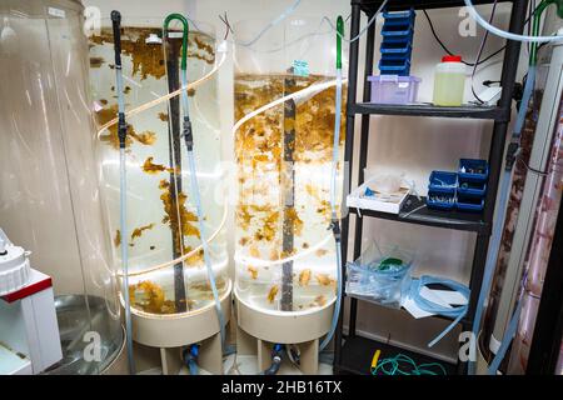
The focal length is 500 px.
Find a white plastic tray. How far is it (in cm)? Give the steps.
Location: (377, 199)
Endpoints: (347, 198), (405, 199)
Apparent size = √((405 - 347)² + (199 - 198)²) = 58 px
Real size ≈ 26.5 cm
Distance = focal length × real size / apparent size = 500 × 26.5 / 58 = 228.4 cm
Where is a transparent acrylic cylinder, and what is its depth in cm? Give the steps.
Location: (284, 165)
Endpoints: (284, 310), (289, 18)
Apparent size = √((289 - 284)² + (310 - 18)²) = 292 px
Real size ≈ 147.1 cm
Distance = focal length × real size / apparent size = 500 × 147.1 / 292 = 251.9 cm
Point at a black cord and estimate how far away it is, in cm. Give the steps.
Location: (451, 53)
Endpoints: (423, 11), (489, 59)
Apparent size = √((489 - 423)² + (59 - 11)²) = 82 px
Real size ≈ 39.9 cm
Distance = focal length × real size / apparent size = 500 × 39.9 / 82 = 243.3 cm
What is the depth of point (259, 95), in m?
2.453
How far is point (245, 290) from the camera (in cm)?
273.7
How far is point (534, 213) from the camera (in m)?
2.069
